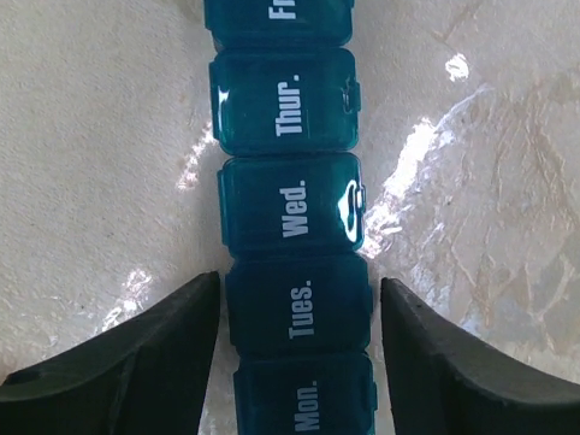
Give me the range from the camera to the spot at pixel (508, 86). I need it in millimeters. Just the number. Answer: 155
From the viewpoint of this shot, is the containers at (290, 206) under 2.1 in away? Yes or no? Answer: no
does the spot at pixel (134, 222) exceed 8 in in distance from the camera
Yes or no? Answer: no
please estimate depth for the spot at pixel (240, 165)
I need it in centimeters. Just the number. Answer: 12.8
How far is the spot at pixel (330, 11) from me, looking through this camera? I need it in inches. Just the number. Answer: 5.0
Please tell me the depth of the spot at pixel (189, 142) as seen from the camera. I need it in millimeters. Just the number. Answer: 150
